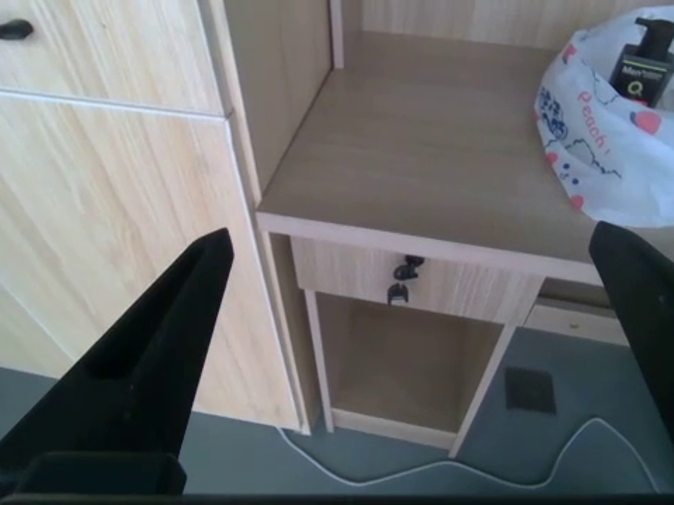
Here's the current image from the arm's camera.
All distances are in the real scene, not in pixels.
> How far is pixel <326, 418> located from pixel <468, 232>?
around 23.1 in
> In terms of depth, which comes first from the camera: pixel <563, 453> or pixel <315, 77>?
pixel <315, 77>
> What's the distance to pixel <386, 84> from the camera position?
around 24.8 in
